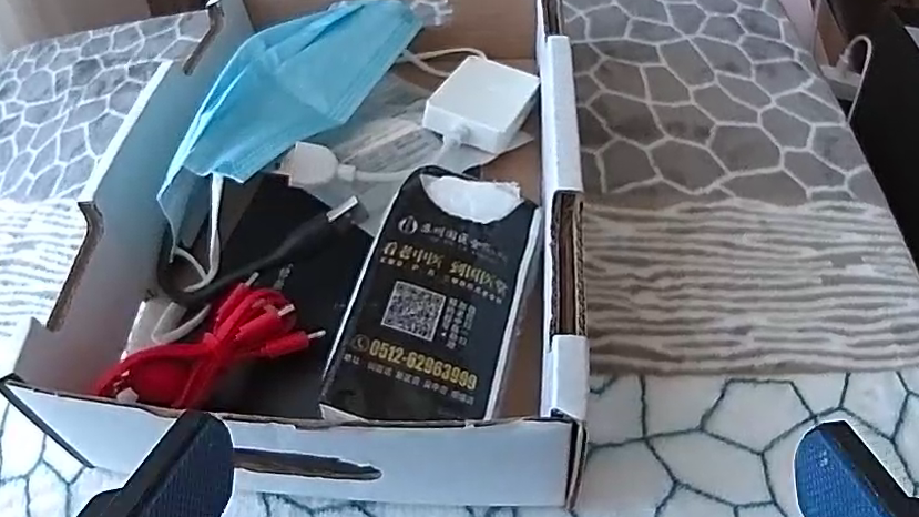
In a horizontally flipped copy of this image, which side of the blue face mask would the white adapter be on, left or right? left
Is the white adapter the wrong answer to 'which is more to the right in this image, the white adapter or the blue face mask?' no
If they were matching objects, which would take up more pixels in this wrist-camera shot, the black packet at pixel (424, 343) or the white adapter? the black packet
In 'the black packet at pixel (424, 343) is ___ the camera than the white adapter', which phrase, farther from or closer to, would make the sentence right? closer to
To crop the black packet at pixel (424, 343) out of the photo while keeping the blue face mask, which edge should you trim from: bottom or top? bottom
